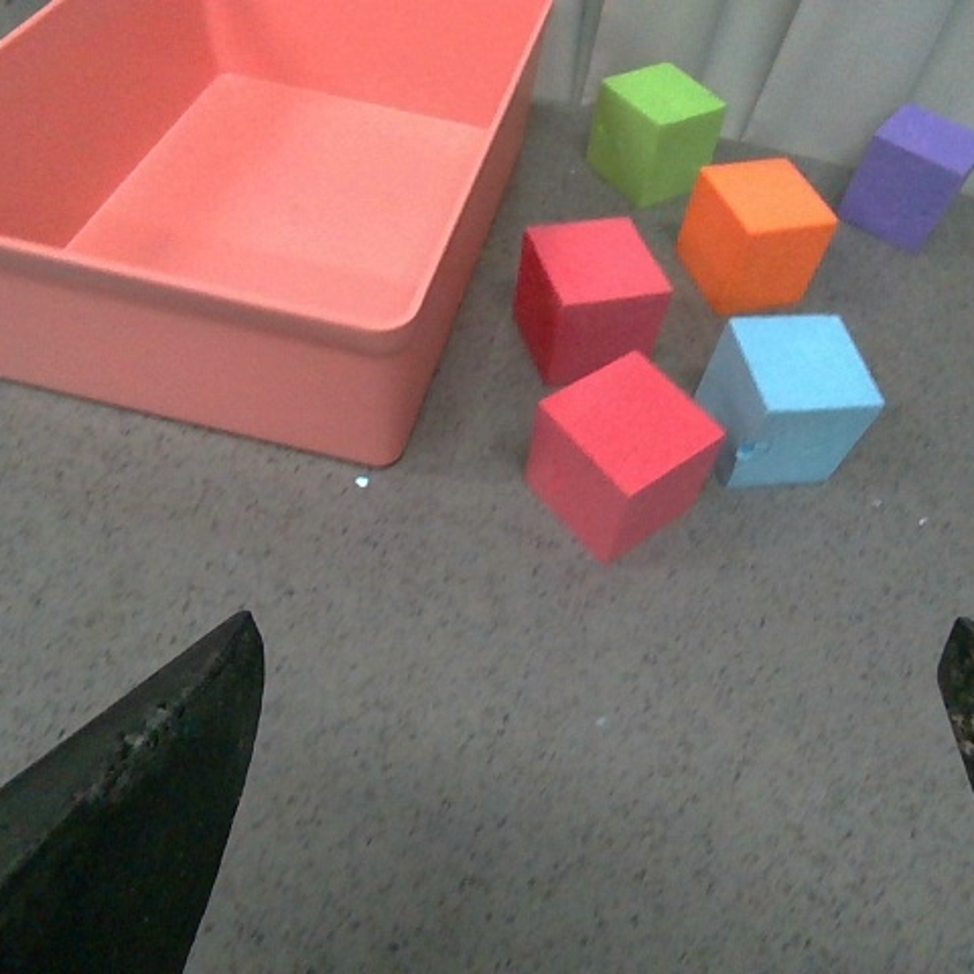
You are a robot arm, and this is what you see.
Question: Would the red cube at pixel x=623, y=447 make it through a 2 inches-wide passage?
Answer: no

